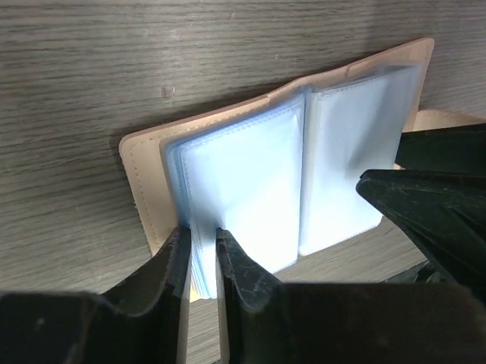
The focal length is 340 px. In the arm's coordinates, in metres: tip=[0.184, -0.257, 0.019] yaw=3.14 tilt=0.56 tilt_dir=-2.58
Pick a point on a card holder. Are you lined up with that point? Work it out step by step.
Card holder: at (235, 173)
Spot straight below the gripper: (202, 233)
Gap right in the picture ~ 0.014 m
Gap up in the picture ~ 0.028 m
Picture right, in the arm's axes = (cos(yaw), sin(yaw)) = (cos(3.14), sin(3.14)) = (-1.000, 0.002)
Picture up, in the arm's axes = (-sin(yaw), cos(yaw)) = (-0.002, -1.000)
Move = gap right * picture right + gap up * picture up = 0.014 * (-1.000, 0.002) + 0.028 * (-0.002, -1.000) = (-0.014, -0.028) m
Goal = tip + move = (0.184, -0.257) + (-0.014, -0.028) = (0.170, -0.285) m
Distance to move = sqrt((-0.014)**2 + (-0.028)**2) = 0.031 m
Lined up (within 0.02 m)? 0.031 >= 0.02, so no
